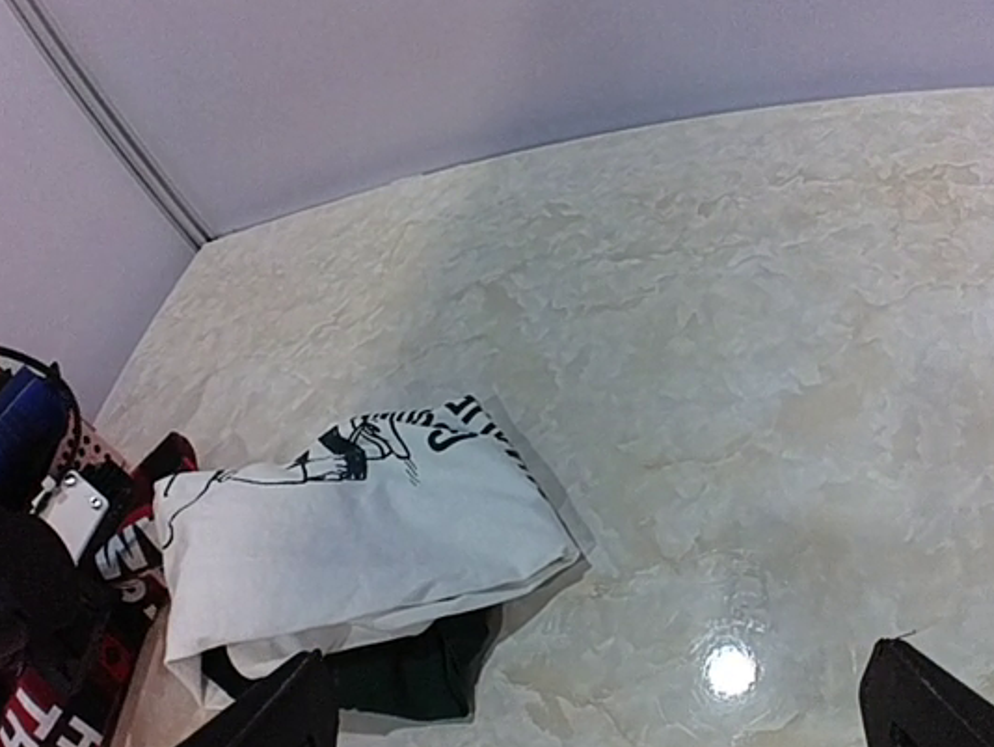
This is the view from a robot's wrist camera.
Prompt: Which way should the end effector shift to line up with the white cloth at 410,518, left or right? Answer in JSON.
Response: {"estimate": "left"}

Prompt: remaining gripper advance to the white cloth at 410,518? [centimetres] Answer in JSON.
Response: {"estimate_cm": 20.0}

